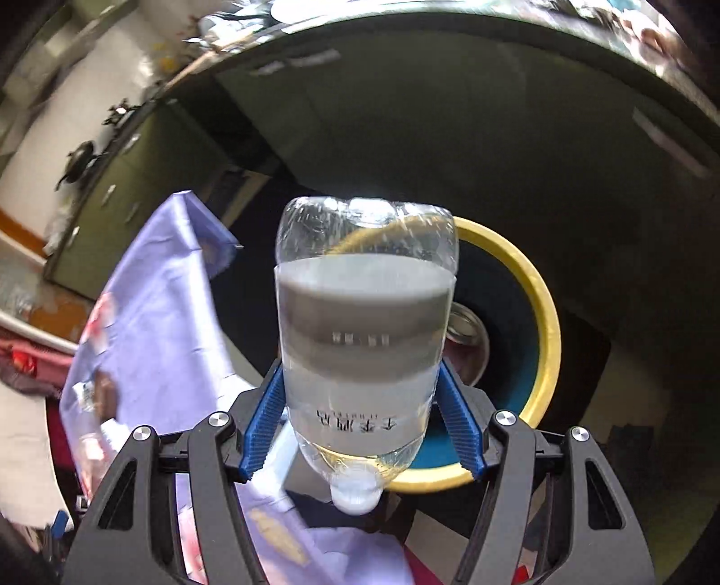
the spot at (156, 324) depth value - 25.9 cm
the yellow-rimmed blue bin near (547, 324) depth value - 17.5 cm
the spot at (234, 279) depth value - 123.1 cm
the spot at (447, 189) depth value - 59.9 cm
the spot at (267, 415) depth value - 8.6 cm
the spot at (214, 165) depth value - 152.8 cm
